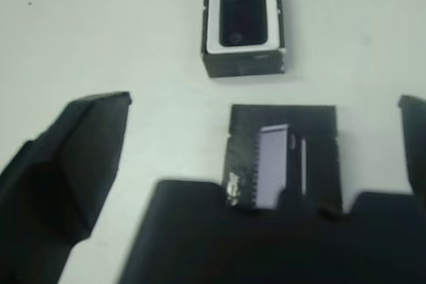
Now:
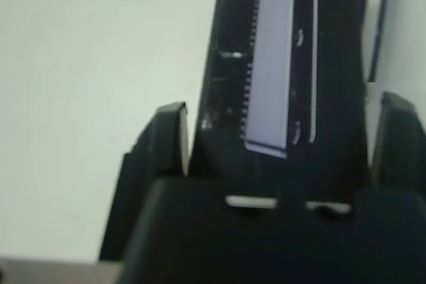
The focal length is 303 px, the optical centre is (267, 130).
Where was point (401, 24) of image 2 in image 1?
[294, 13]
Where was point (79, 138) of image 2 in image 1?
out of view
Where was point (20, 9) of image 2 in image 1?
out of view
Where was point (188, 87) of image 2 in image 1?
[114, 83]
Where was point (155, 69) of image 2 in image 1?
[73, 71]
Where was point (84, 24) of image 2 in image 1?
out of view
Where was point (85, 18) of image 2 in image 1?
out of view
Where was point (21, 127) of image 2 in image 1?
out of view
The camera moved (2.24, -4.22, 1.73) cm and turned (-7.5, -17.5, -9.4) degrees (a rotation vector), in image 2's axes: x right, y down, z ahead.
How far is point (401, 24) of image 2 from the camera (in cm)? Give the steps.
Same point in image 1: (294, 13)
Lens distortion: small
Corrected for the turn = (294, 13) rotated by (7.5, 17.5, 9.4) degrees = (424, -34)
Shift in y = -34 - 24 = -58 px
Pixels from centre = -34 - 130 = -164 px
Depth = (focal length * move down - pixels from centre * move ahead) / shift = (303 * (-4.22) - (-164) * 1.73) / (-58) = (-1278.66 - (-283.72)) / (-58) = -994.94 / (-58) = 17.2 cm
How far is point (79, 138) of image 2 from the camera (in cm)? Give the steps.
Same point in image 1: out of view, so can't triangulate
Depth by eye ~ 20.9 cm
